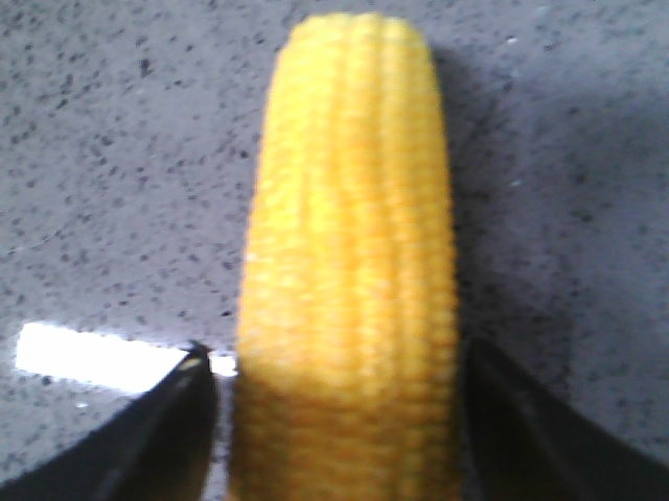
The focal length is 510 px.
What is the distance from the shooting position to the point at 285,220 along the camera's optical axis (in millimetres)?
102

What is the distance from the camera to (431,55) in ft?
0.488

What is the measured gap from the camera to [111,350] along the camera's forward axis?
0.148m

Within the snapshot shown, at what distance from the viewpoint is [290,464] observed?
9.3 centimetres

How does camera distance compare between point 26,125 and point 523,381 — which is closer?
point 523,381

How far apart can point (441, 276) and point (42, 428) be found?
0.124m

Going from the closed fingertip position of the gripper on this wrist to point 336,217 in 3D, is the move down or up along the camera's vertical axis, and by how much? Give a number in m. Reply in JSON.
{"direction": "up", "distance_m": 0.036}

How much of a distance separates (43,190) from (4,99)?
31 millimetres

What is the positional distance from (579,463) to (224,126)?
0.123 meters

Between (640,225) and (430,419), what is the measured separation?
88 mm

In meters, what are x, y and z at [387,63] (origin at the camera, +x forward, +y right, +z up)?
(0.112, 0.011, 0.039)

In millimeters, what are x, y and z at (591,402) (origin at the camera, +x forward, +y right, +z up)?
(137, 67, -43)

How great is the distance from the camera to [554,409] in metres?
0.084

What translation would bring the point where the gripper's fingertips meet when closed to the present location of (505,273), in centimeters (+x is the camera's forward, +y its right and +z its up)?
(2.5, 4.5, 2.2)

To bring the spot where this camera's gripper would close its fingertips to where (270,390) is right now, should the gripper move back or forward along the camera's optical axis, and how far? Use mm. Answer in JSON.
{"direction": "back", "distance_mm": 22}

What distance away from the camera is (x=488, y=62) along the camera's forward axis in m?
0.147

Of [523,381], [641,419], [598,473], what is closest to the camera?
[598,473]

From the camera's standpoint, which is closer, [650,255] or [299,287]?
[299,287]

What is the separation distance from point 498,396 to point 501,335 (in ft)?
0.165

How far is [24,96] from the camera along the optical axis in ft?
0.513

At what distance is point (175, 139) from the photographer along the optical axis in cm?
15.2

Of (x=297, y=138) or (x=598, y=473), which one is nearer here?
(x=598, y=473)

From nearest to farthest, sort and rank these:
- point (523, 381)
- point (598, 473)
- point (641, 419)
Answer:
point (598, 473) < point (523, 381) < point (641, 419)

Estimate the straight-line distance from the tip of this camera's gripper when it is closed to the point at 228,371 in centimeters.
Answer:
4.2

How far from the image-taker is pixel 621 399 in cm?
13.7

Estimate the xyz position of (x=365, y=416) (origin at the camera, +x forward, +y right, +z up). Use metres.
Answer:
(0.093, 0.005, -0.032)

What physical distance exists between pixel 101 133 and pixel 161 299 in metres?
0.053
